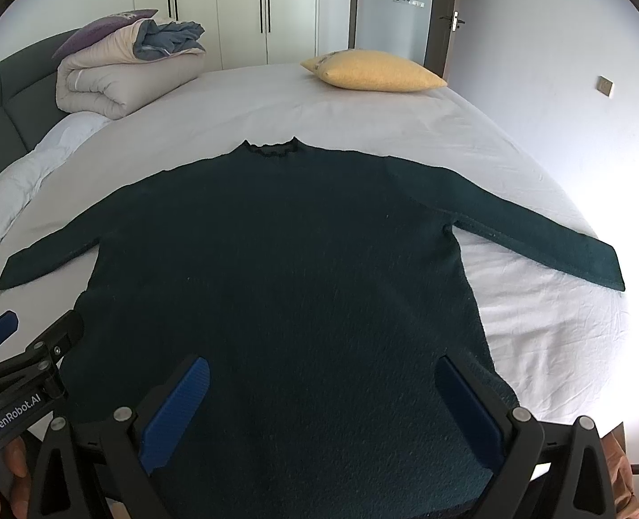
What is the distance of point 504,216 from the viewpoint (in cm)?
33.9

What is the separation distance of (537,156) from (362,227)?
174.1 centimetres

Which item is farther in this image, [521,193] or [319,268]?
[521,193]

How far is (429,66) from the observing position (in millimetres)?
2107

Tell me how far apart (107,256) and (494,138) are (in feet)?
2.804

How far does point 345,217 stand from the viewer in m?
0.327

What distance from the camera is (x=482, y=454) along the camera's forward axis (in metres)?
0.056

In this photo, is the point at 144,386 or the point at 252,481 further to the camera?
the point at 144,386

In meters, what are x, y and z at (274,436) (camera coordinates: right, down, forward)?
(-0.034, 0.133, 0.173)

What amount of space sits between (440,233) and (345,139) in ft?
0.975

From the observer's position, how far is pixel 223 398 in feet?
0.627

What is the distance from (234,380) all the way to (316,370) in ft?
0.228

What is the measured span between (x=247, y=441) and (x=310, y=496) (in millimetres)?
65

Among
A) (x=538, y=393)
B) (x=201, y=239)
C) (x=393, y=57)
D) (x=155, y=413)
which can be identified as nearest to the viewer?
(x=155, y=413)

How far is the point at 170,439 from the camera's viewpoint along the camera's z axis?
6.4cm

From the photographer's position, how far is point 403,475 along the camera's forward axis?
0.150m

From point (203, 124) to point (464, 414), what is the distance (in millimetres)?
747

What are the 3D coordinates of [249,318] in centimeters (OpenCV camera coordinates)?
(-6.4, 5.4, 24.1)

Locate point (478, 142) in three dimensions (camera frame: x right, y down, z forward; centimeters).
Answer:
(38.3, -28.8, 53.6)

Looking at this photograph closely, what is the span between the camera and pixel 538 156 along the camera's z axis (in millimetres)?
1225

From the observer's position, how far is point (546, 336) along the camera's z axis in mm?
227

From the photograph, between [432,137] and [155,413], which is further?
[432,137]

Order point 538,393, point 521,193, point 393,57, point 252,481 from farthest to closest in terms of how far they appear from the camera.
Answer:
point 393,57 → point 521,193 → point 538,393 → point 252,481
